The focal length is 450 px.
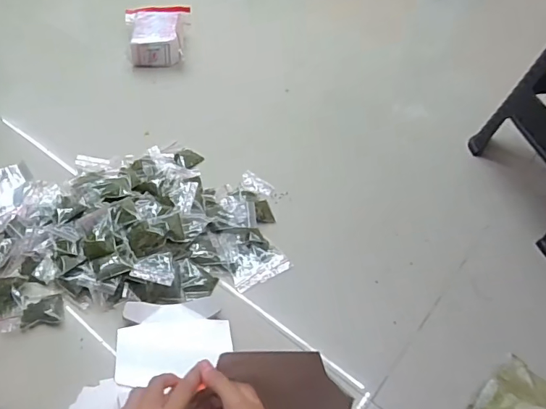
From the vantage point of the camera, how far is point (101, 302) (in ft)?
2.31

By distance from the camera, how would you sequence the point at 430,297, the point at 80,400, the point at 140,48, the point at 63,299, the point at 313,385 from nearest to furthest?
the point at 313,385, the point at 80,400, the point at 63,299, the point at 430,297, the point at 140,48

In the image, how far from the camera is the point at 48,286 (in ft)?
2.34

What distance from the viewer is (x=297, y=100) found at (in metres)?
1.42

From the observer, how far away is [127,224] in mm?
773

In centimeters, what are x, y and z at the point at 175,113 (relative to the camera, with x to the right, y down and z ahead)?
(-28.8, -26.2, 128.2)

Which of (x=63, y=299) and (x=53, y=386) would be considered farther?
(x=63, y=299)

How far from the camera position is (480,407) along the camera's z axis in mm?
669

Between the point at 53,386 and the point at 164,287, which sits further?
the point at 164,287

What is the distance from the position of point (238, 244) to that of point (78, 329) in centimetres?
31.3

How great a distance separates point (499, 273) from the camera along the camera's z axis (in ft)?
3.42

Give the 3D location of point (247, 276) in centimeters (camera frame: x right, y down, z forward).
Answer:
(-5.0, 12.8, 79.0)

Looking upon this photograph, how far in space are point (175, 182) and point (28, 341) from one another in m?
0.40

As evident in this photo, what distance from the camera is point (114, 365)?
2.101ft

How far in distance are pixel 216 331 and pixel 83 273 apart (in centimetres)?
24.3

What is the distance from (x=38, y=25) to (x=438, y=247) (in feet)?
5.86

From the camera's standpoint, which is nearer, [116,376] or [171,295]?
[116,376]

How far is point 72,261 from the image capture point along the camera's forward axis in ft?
2.33

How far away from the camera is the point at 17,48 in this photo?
1537 mm

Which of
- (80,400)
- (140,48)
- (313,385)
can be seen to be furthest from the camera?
(140,48)

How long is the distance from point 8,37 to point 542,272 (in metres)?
1.84

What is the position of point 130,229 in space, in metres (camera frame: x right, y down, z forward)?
(-0.256, 0.044, 0.766)

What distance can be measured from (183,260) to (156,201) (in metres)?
0.14
